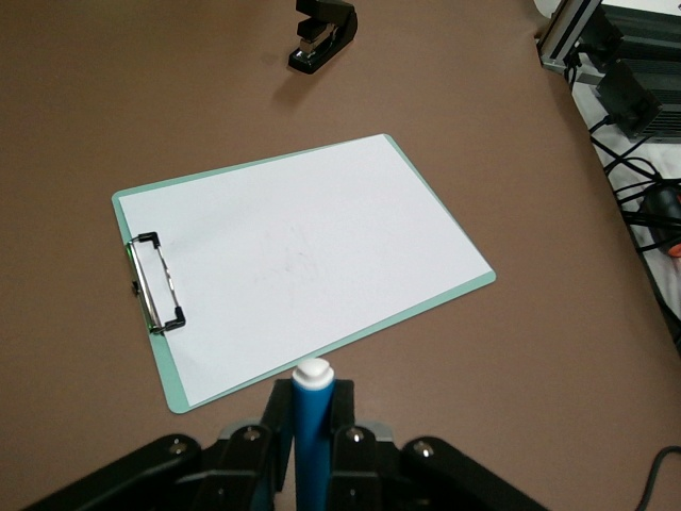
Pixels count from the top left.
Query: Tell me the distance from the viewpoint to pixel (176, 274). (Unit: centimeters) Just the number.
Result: 34.6
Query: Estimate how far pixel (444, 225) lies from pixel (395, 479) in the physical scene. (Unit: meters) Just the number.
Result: 0.346
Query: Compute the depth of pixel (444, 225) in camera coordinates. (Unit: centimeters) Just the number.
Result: 42.8
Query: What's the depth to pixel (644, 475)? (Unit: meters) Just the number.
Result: 0.315
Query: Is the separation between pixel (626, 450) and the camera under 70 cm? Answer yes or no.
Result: yes
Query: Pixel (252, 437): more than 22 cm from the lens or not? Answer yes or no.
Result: no
